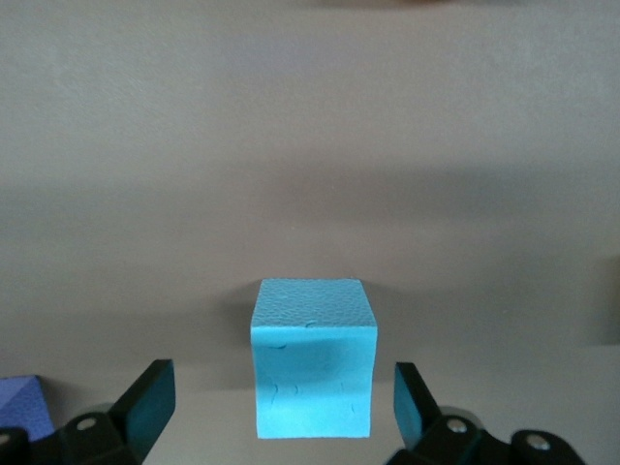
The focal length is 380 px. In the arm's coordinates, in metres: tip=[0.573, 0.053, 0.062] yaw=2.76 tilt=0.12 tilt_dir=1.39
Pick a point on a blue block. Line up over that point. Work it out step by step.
Blue block: at (313, 325)
Spot straight below the gripper: (288, 356)
Error right in the image: about 0.012 m
Error up in the image: about 0.013 m
Image right, in the arm's axes = (cos(yaw), sin(yaw)) = (cos(2.76), sin(2.76)) = (-0.928, 0.372)
Image up, in the arm's axes = (-sin(yaw), cos(yaw)) = (-0.372, -0.928)
Move = error right * image right + error up * image up = 0.012 * (-0.928, 0.372) + 0.013 * (-0.372, -0.928) = (-0.016, -0.008) m
New position = tip + move = (0.573, 0.053) + (-0.016, -0.008) = (0.557, 0.045) m
Length of the move = sqrt((-0.016)^2 + (-0.008)^2) = 0.018 m
Lined up before moving (within 0.02 m)? 0.018 < 0.02, so yes
